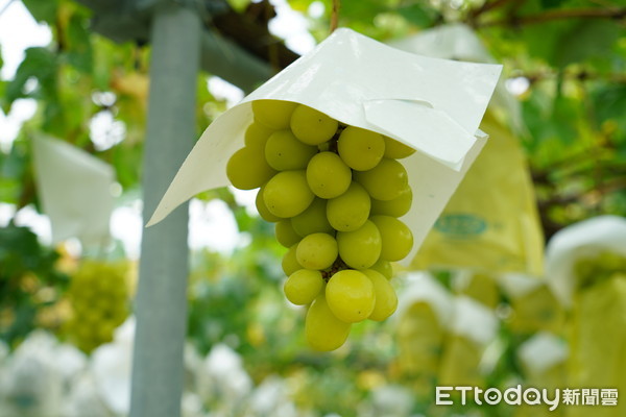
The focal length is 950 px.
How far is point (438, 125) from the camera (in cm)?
52.0
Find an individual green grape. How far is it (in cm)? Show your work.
Location: (324, 326)
Edge pixels: (314, 300), (333, 349)
Span in the image = sqrt((333 - 314)^2 + (349 - 300)^2) = 53 px
Actual span: about 3.0 cm
Distance = focal length * actual span / span in the image = 950 * 3.0 / 53 = 53.8 cm
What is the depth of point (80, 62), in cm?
102.6
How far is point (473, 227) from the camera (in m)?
0.99
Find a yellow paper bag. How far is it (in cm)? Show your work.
Location: (489, 213)
Edge pixels: (473, 267), (510, 131)
Span in the image = sqrt((510 - 473)^2 + (267 - 131)^2) = 141 px
Actual span: about 14.7 cm
Distance = focal length * actual span / span in the image = 950 * 14.7 / 141 = 99.0 cm
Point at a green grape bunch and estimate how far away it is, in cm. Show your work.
Location: (329, 213)
Edge pixels: (291, 102), (364, 319)
Span in the image = sqrt((364 - 291)^2 + (319 - 102)^2) = 229 px
Actual span: about 13.2 cm
Distance = focal length * actual span / span in the image = 950 * 13.2 / 229 = 54.8 cm
